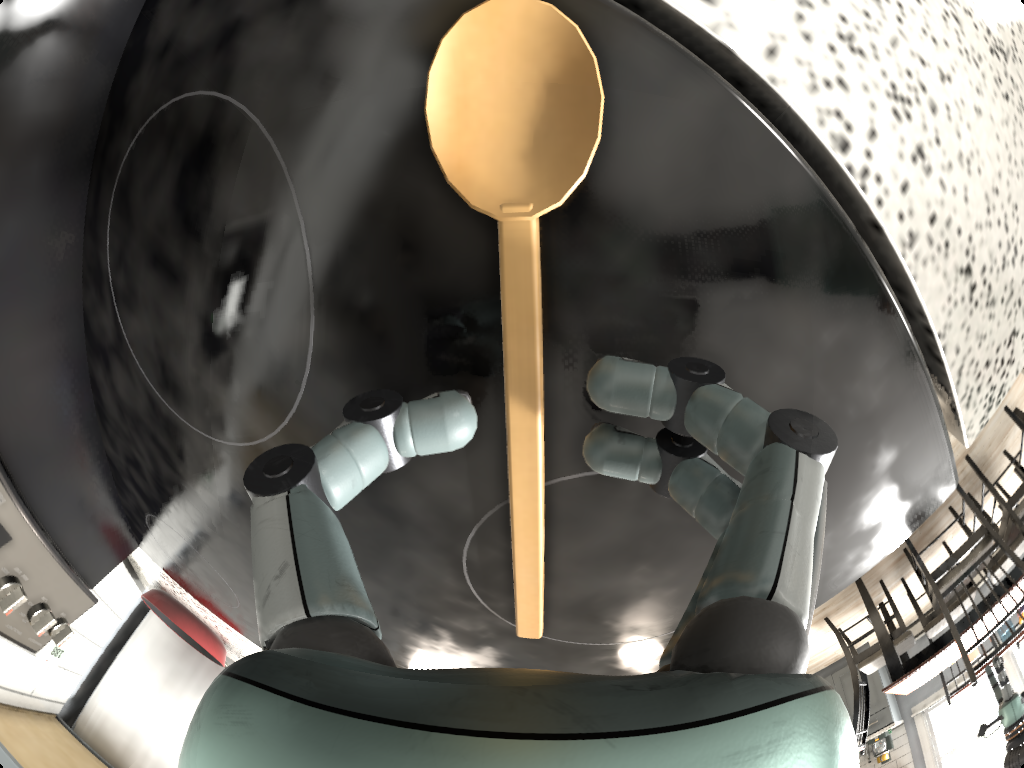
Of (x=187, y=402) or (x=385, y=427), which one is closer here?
(x=385, y=427)

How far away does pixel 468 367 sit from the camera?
0.435ft

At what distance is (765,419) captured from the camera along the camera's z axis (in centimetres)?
7.0

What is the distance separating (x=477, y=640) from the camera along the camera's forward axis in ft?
0.744

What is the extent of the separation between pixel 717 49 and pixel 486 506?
197mm

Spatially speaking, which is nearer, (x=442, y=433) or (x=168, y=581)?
(x=442, y=433)

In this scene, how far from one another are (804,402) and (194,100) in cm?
28.6

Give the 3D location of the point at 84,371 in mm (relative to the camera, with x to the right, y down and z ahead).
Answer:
(-379, -11, 187)

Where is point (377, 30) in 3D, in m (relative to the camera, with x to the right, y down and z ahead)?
(-0.044, -0.116, 0.082)

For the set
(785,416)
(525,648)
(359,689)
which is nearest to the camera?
(359,689)

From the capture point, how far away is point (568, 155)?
9.2 cm

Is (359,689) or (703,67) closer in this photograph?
(359,689)

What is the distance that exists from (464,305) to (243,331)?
10.6 centimetres

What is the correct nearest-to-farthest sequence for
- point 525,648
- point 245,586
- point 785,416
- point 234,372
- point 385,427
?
point 785,416, point 385,427, point 234,372, point 525,648, point 245,586

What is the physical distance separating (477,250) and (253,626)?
535 millimetres

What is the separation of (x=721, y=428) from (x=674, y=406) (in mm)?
16

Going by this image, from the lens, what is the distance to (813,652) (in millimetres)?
1821

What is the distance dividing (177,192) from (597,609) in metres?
0.308

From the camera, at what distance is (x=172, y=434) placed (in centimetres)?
19.1

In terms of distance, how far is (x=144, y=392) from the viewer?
0.180 m

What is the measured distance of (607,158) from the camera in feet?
0.313

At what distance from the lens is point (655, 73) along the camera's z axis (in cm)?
8.0

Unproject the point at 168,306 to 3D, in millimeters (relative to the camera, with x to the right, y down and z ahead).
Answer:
(-183, -41, 144)
